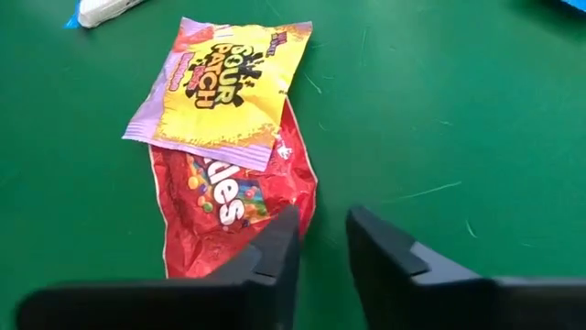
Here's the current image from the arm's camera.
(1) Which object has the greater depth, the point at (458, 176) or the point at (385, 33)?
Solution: point at (385, 33)
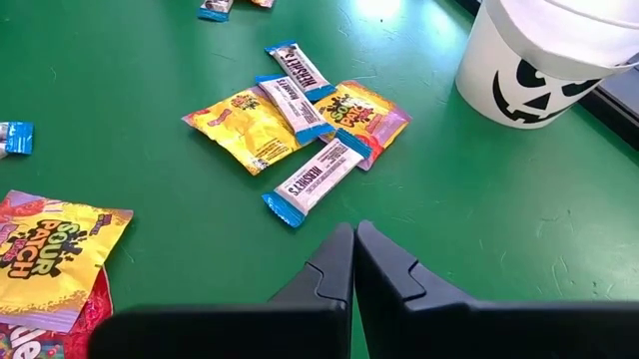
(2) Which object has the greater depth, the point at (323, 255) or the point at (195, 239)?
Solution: point at (195, 239)
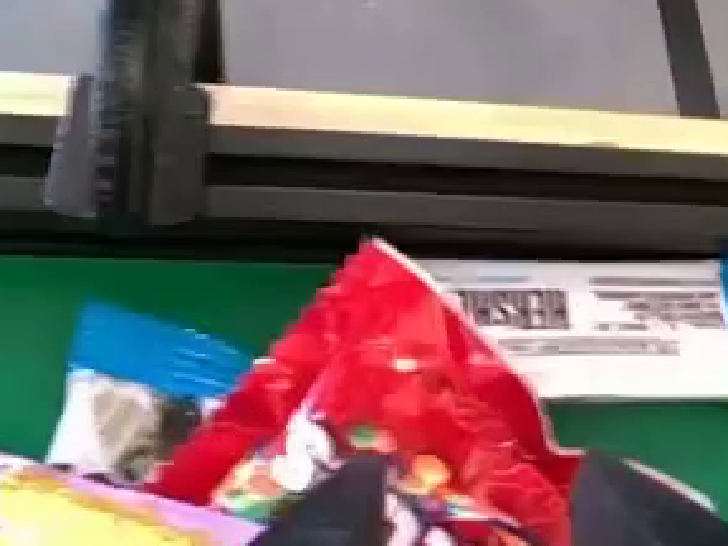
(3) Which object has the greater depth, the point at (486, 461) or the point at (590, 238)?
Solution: point at (590, 238)
